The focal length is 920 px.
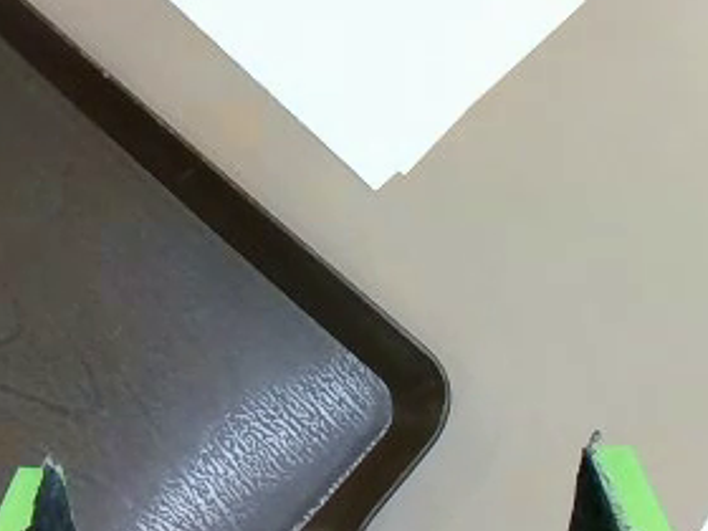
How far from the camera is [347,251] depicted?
1.602ft

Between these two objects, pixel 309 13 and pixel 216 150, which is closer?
pixel 216 150

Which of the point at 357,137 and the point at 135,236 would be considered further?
the point at 357,137

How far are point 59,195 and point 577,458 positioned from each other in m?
0.306

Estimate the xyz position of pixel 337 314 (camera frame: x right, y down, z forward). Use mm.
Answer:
(-8, 25, 457)

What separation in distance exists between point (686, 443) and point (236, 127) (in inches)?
12.11

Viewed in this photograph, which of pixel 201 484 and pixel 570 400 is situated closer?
pixel 201 484

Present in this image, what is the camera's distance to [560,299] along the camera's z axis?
501mm

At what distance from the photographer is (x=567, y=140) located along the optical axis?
53.8 centimetres

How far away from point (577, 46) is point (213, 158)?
0.246m

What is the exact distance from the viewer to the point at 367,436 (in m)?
0.450

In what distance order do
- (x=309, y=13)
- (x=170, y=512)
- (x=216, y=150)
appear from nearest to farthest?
(x=170, y=512), (x=216, y=150), (x=309, y=13)

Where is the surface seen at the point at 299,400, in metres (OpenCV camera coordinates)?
(-0.026, 0.067, 0.450)

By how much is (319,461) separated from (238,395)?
5.1 centimetres

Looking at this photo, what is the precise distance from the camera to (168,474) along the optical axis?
1.397 feet

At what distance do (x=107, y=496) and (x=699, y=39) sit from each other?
47.5cm

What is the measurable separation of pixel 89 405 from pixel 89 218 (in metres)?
0.099

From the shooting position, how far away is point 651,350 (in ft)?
1.637

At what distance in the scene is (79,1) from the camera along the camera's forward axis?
1.692ft

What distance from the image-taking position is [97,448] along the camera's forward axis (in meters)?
0.424

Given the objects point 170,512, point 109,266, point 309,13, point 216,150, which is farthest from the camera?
point 309,13

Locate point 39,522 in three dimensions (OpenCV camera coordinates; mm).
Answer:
(-44, 37, 121)

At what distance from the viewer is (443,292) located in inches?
19.28
